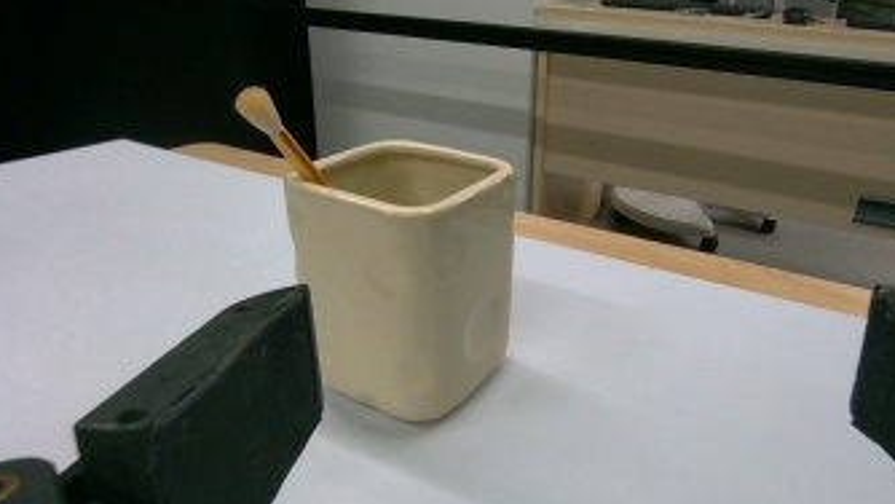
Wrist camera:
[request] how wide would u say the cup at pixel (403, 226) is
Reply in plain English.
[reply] Around 0.09 meters across.
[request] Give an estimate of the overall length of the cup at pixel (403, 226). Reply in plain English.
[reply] Best guess, 0.13 meters.
